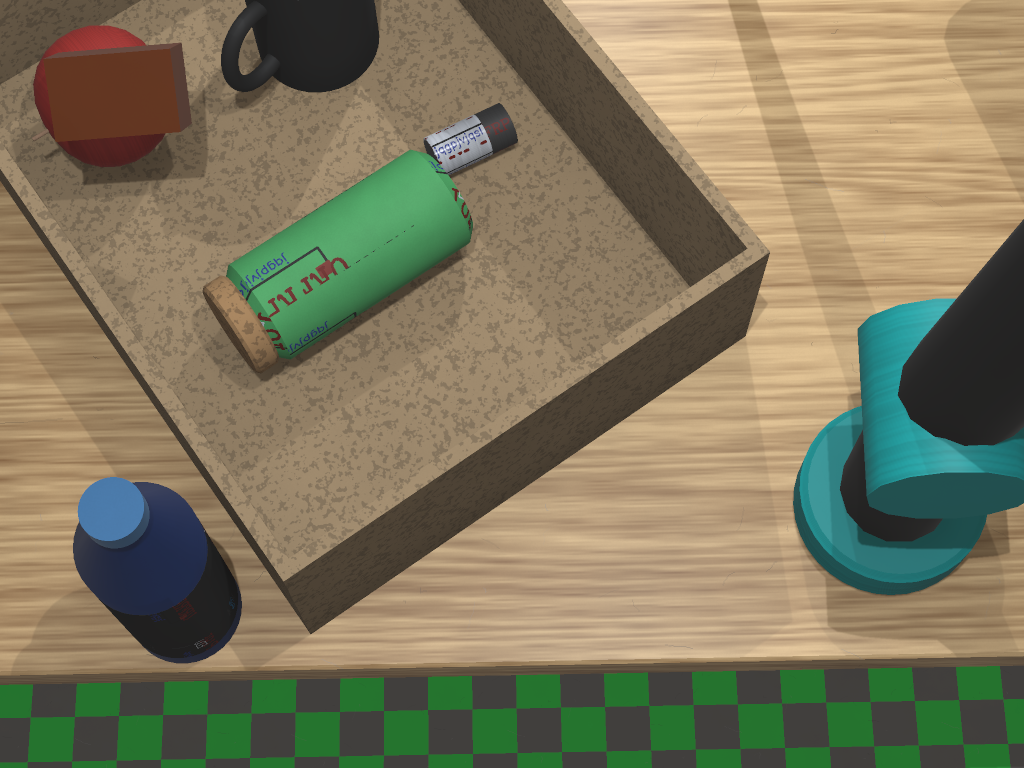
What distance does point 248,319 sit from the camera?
102.8cm

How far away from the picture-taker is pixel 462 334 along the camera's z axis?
1087mm

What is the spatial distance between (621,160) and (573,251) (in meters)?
0.07

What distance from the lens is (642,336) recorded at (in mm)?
960

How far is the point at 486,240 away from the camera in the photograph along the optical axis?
43.58 inches

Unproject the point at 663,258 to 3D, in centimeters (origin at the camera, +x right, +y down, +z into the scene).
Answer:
(8.8, -7.3, 110.2)

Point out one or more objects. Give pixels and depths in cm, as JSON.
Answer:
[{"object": "mug", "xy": [303, 43], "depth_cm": 108.6}, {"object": "jar", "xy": [340, 260], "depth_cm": 103.7}]

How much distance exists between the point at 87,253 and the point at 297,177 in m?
0.13

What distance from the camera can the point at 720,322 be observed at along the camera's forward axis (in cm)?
102.9

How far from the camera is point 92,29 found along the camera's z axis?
3.527ft

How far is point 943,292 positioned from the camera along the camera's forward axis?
43.15 inches

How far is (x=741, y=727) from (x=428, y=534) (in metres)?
0.83

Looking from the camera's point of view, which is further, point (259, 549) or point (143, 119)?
point (143, 119)

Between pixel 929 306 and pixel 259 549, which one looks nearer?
pixel 929 306

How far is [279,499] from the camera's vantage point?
1.05m

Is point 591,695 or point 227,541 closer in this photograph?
point 227,541

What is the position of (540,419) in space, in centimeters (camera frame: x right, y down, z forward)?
(1.5, 1.8, 96.5)

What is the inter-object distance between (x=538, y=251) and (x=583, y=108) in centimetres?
8.8
